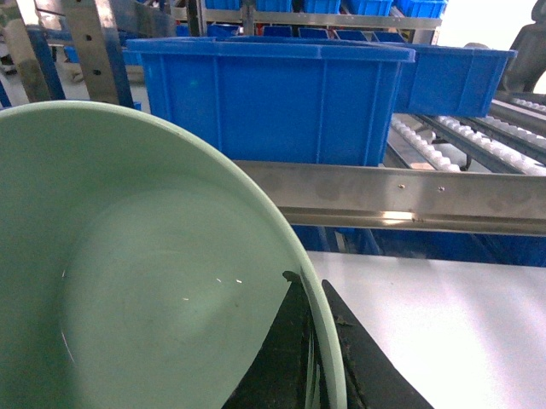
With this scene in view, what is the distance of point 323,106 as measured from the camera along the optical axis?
447 millimetres

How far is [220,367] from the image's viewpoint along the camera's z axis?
4.21 inches

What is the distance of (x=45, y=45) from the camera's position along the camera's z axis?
52.8 centimetres

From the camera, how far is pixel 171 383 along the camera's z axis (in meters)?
0.109

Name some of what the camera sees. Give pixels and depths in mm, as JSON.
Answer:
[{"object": "green bowl", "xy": [146, 282], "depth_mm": 112}, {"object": "steel rail", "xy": [401, 198], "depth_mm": 503}]

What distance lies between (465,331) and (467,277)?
119mm

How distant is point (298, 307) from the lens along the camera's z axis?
0.265 ft

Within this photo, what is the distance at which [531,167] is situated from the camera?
594 mm

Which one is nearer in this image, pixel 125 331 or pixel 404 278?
pixel 125 331

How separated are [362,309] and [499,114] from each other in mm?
821

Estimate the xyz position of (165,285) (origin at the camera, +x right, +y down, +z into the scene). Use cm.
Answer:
(-3.8, 2.4, 11.1)

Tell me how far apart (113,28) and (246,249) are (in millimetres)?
571

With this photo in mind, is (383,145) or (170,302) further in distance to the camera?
(383,145)

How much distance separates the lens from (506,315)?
0.509m

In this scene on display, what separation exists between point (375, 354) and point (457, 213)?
1.693ft

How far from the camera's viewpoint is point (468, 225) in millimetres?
533

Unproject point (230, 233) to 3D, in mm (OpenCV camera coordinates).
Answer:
(-15, 7, 103)

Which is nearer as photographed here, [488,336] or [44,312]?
[44,312]
